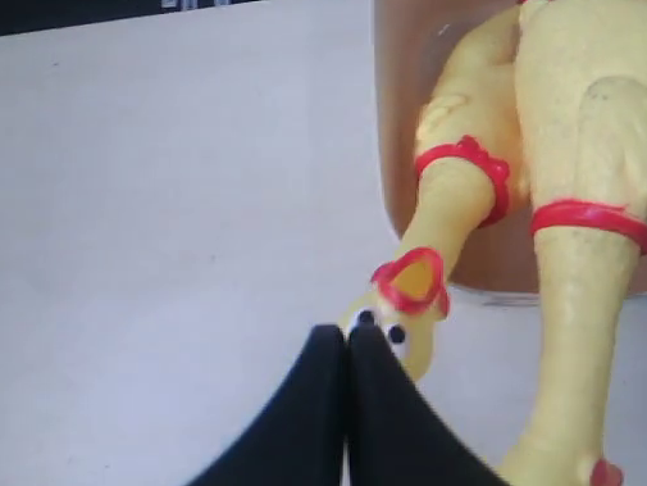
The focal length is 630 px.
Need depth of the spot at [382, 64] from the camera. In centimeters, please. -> 31.9
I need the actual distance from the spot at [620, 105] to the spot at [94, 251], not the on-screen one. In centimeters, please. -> 37.8
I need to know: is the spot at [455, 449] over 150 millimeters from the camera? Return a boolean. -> false
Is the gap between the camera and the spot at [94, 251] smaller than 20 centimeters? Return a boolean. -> false
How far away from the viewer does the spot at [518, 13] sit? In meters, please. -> 0.381
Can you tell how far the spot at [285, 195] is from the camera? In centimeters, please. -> 46.1
